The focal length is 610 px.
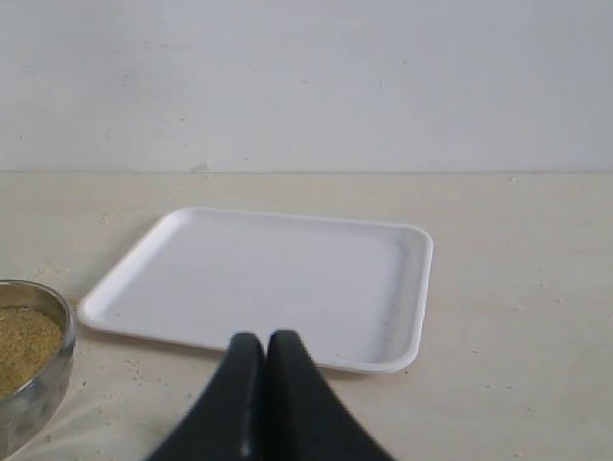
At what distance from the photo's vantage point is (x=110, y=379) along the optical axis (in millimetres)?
418

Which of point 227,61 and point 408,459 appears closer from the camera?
point 408,459

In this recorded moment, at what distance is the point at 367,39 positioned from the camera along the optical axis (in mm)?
616

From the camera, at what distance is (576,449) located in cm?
35.9

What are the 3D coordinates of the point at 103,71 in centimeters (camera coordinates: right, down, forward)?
(-22.7, -17.8, 66.8)

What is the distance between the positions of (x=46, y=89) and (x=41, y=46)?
1.99 inches

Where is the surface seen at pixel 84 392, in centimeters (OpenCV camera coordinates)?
(-14.9, 10.9, 40.8)

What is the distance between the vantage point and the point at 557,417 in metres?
0.379

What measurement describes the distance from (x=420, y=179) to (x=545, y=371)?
0.300 m

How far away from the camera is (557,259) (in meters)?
0.526

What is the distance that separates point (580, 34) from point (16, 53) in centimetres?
58.8

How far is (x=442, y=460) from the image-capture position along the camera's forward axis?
0.355 m

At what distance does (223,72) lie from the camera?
25.69 inches

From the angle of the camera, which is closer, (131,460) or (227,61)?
(131,460)

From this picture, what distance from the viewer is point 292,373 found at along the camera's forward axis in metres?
0.098

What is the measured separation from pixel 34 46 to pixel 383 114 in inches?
15.48

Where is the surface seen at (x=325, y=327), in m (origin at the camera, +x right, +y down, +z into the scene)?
(0.013, 0.072, 0.455)

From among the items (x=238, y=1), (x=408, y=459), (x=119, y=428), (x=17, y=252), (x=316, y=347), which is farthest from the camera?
(x=238, y=1)

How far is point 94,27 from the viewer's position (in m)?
0.643

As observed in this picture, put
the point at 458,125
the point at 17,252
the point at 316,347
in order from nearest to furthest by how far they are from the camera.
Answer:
1. the point at 316,347
2. the point at 17,252
3. the point at 458,125

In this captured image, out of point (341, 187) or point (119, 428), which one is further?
point (341, 187)

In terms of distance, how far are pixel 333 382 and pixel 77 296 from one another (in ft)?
0.771
